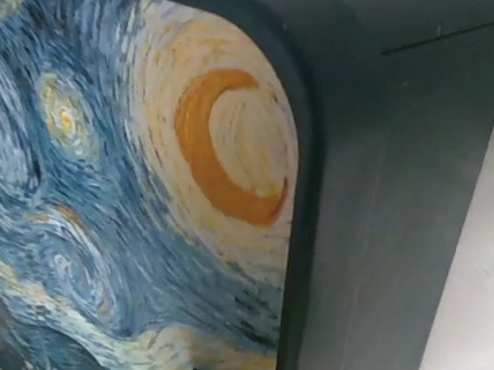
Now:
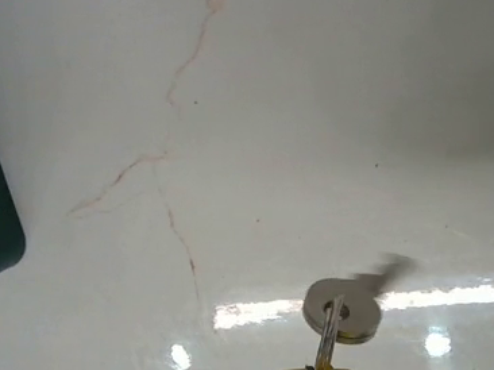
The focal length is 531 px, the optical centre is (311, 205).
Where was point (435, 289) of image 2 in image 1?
out of view
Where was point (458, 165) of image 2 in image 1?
out of view
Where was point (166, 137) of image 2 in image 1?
out of view
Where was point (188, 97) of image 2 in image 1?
out of view
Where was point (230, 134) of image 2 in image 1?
out of view
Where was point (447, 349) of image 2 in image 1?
out of view
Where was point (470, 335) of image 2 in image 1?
out of view
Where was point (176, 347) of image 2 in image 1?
out of view
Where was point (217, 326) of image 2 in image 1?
out of view
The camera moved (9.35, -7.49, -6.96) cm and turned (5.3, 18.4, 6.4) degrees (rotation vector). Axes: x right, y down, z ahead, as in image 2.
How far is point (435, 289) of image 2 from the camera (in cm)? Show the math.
Same point in image 1: out of view, so can't triangulate
Estimated depth ≈ 14.2 cm
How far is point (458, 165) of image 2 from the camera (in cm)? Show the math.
Same point in image 1: out of view, so can't triangulate
Estimated depth ≈ 12.9 cm
